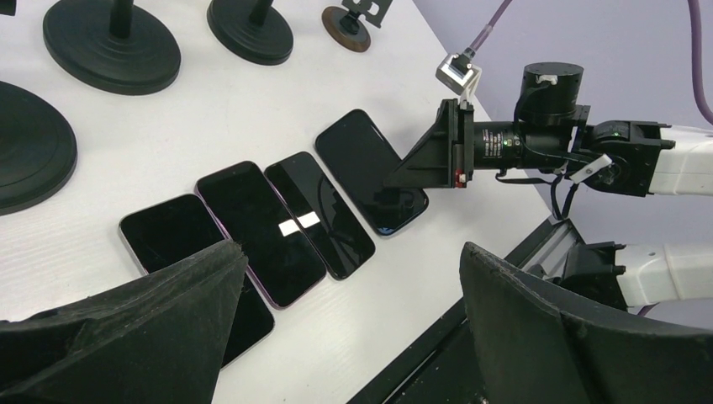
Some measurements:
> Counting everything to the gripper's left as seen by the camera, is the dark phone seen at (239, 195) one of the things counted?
yes
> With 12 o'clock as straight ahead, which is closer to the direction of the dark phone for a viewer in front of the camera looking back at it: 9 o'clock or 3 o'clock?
3 o'clock
